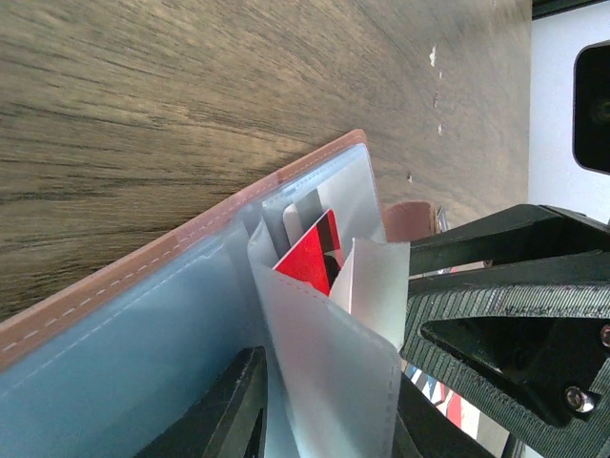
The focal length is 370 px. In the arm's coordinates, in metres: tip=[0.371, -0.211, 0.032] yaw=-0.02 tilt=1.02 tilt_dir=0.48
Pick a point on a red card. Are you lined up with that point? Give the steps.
Red card: at (315, 261)
Where the gripper would land if lowered vertically: (248, 352)
Error right in the image ~ 0.012 m
Error up in the image ~ 0.026 m
Image right, in the arm's axes = (cos(yaw), sin(yaw)) = (cos(-0.02), sin(-0.02)) = (1.000, -0.020)
Image up, in the arm's axes = (-sin(yaw), cos(yaw)) = (0.020, 1.000)
Move = error right * image right + error up * image up = 0.012 * (1.000, -0.020) + 0.026 * (0.020, 1.000) = (0.013, 0.026) m
Target = tip + move = (0.371, -0.211) + (0.013, 0.026) = (0.384, -0.185) m
Distance to move = sqrt(0.013**2 + 0.026**2) = 0.029 m
Lined up (within 0.02 m)? 0.029 >= 0.02, so no
